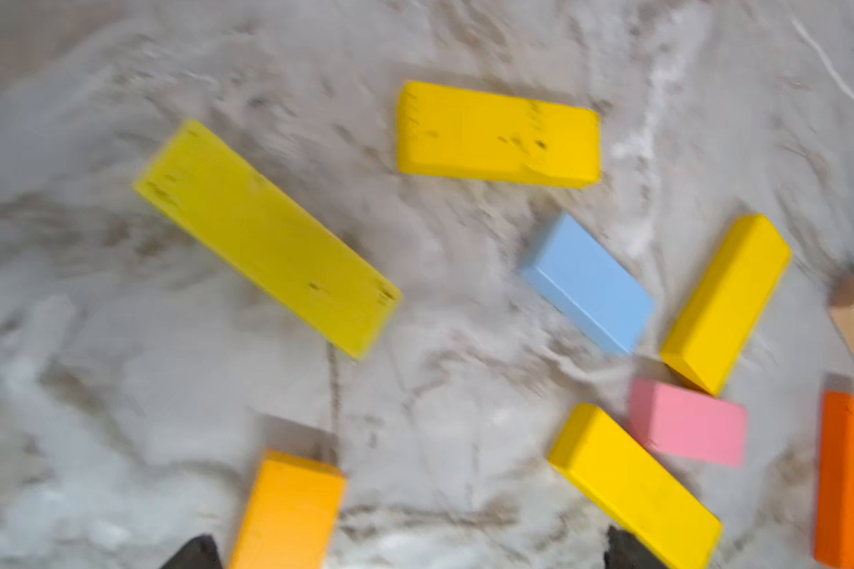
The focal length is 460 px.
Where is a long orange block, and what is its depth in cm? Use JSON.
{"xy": [849, 420], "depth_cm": 25.8}
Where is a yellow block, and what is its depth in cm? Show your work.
Pixel: (201, 181)
Edges: (244, 275), (299, 207)
Apparent size = sqrt((299 - 244)**2 + (275 - 207)**2) = 87 px
Real size ~ 2.9 cm
Depth = focal length * real size / apparent size = 460 * 2.9 / 87 = 15.3 cm
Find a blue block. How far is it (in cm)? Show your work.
Pixel: (573, 270)
Edges: (539, 239), (640, 332)
Apparent size = sqrt((640 - 539)**2 + (332 - 239)**2) = 137 px
Real size ~ 6.4 cm
Depth = focal length * real size / apparent size = 460 * 6.4 / 137 = 21.5 cm
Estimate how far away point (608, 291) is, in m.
0.21
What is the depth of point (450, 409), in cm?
19.5
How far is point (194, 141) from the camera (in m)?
0.15
